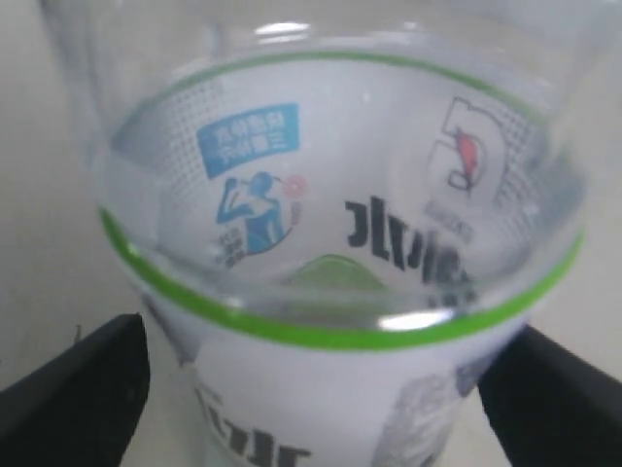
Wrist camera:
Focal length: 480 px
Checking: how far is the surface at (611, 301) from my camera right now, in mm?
223
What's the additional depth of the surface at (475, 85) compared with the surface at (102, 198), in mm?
94
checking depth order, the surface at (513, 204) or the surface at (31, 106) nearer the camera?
surface at (513, 204)
